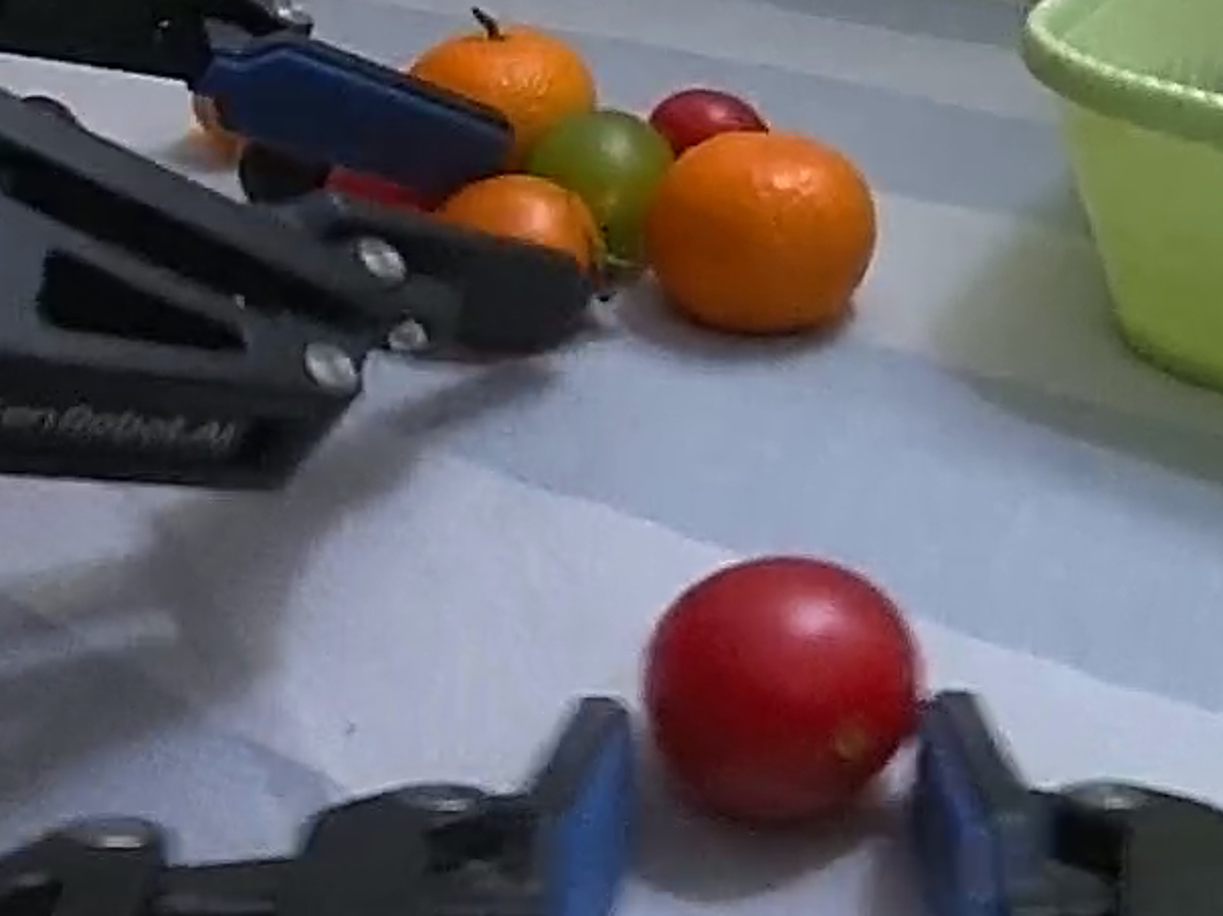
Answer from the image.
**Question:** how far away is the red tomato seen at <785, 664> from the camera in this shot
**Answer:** Estimated at 141 millimeters.

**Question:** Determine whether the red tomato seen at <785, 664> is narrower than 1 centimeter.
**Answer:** No.

